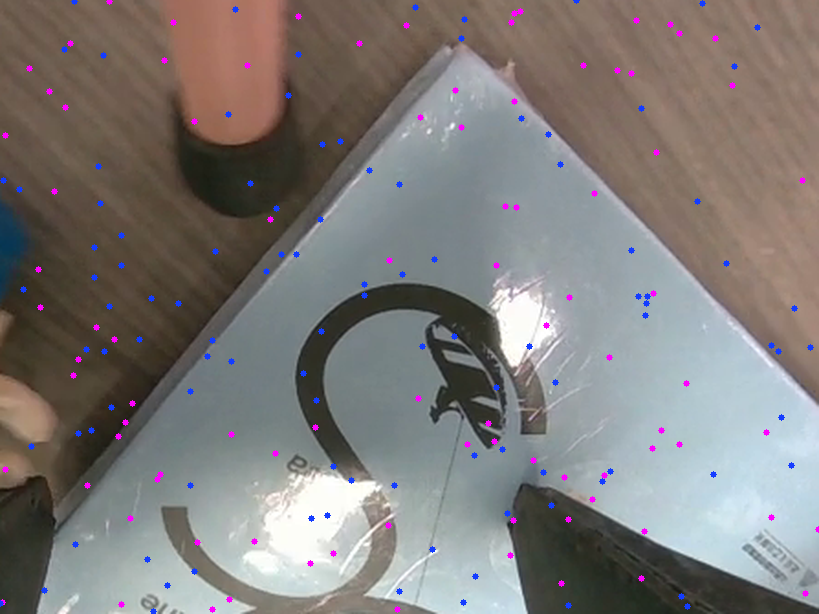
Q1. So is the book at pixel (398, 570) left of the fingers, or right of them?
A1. right

